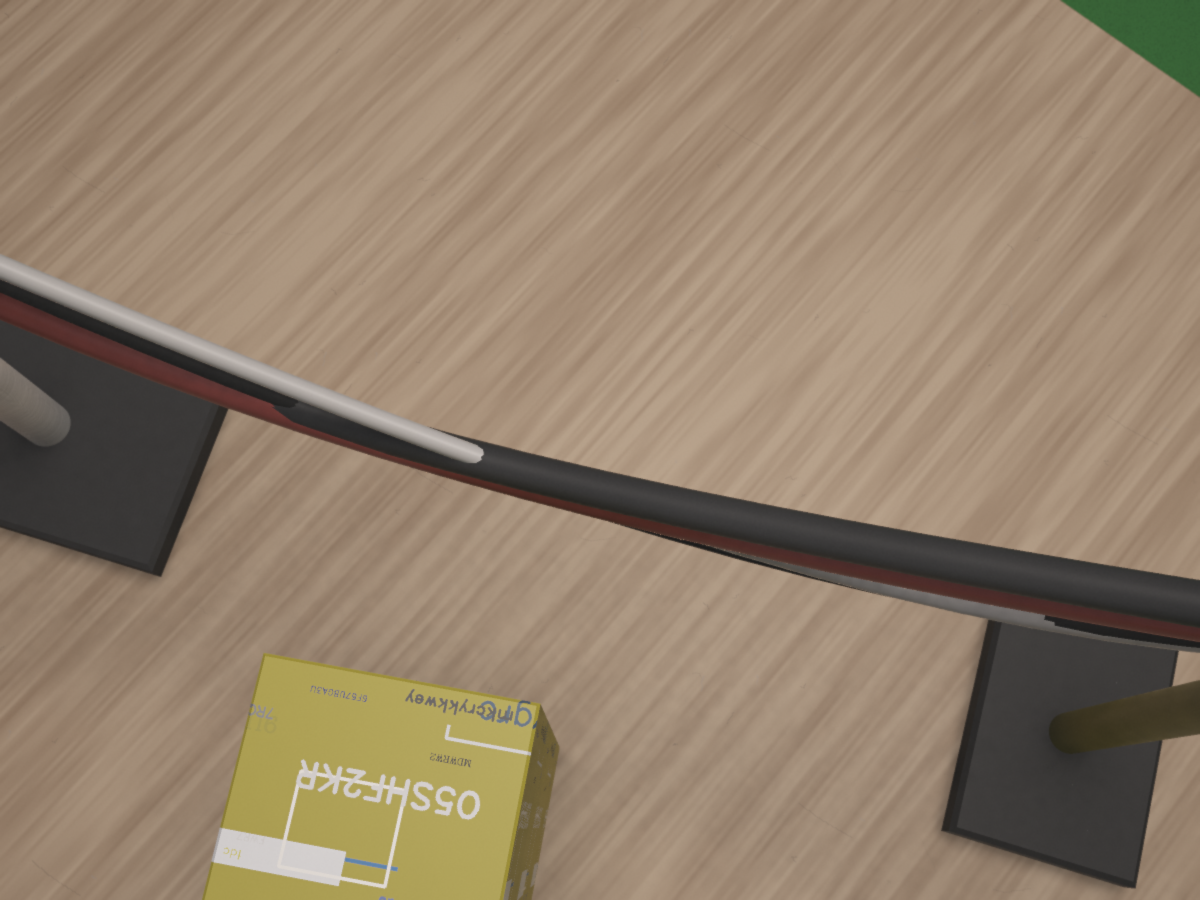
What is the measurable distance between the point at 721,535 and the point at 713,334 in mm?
222

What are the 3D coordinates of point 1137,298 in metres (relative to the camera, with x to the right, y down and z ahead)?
(0.225, -0.063, 0.551)

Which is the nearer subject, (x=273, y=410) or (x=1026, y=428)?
(x=273, y=410)

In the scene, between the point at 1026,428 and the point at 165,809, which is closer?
the point at 165,809

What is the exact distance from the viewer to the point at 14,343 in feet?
1.732

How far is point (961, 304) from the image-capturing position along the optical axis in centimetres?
55.0

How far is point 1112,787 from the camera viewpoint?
1.581 feet

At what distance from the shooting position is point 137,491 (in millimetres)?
511

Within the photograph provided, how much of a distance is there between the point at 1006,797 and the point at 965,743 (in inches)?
0.93

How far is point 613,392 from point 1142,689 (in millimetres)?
232

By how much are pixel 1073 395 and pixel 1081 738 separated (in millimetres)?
150

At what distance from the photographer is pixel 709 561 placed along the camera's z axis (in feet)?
1.705

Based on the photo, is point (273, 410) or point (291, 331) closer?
point (273, 410)

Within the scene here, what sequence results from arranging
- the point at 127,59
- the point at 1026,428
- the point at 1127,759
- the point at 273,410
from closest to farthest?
1. the point at 273,410
2. the point at 1127,759
3. the point at 1026,428
4. the point at 127,59

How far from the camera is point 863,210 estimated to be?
0.562 metres

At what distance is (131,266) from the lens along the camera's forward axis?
0.553 metres

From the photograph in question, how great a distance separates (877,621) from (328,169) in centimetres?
29.7

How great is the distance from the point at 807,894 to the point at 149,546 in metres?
0.280

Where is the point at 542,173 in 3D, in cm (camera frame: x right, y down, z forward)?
(-2.5, -11.9, 56.6)

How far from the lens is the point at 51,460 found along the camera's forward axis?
514 millimetres

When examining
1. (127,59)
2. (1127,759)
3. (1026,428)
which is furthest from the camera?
(127,59)

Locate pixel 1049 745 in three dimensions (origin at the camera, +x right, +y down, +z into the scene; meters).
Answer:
(0.166, 0.109, 0.486)

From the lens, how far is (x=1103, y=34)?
0.586m
